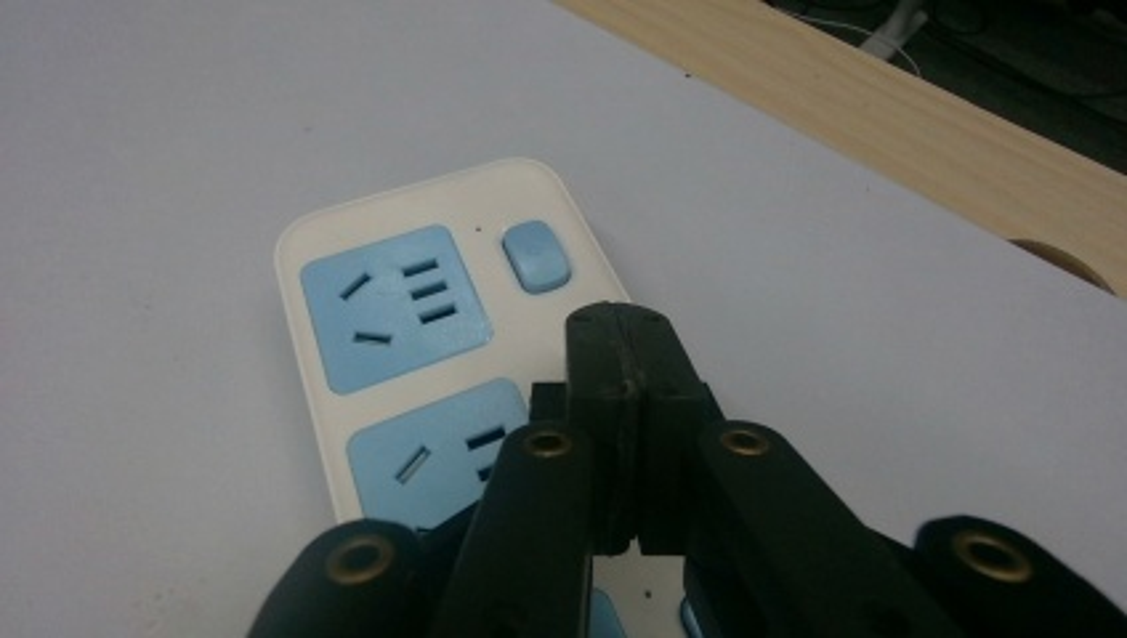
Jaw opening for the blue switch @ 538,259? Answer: 0.01 m
